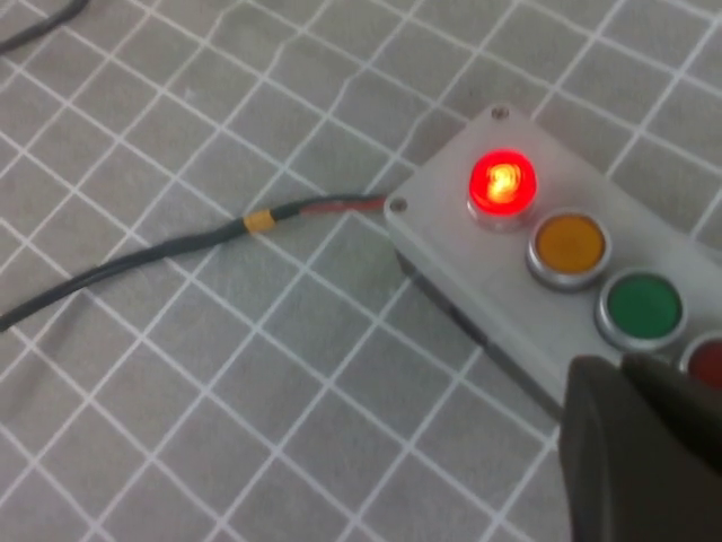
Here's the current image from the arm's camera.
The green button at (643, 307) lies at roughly 23.6 cm from the camera.
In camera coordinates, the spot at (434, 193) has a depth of 28.0 cm.
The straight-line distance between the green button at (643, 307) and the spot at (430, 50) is 21.0 cm.
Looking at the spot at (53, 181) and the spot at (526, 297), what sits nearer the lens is the spot at (526, 297).
